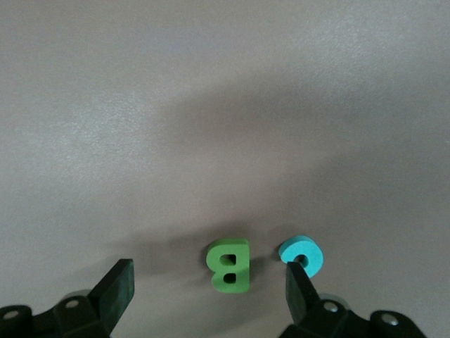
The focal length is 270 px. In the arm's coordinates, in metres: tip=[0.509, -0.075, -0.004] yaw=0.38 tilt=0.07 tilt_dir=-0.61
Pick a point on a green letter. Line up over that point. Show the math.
Green letter: pixel (228, 253)
Where the gripper would land: (210, 275)
Offset right in the picture ≈ 0.012 m
Offset up in the picture ≈ 0.013 m
Picture right, in the arm's axes = (cos(yaw), sin(yaw)) = (cos(0.38), sin(0.38)) = (0.929, 0.371)
Picture up, in the arm's axes = (-sin(yaw), cos(yaw)) = (-0.371, 0.929)
Move = offset right × picture right + offset up × picture up = 0.012 × (0.929, 0.371) + 0.013 × (-0.371, 0.929) = (0.006, 0.017) m
New position = tip + move = (0.509, -0.075) + (0.006, 0.017) = (0.515, -0.058) m
Distance to move = √(0.006² + 0.017²) = 0.018 m
Lined up already (within 0.02 m)? 0.018 < 0.02, so yes
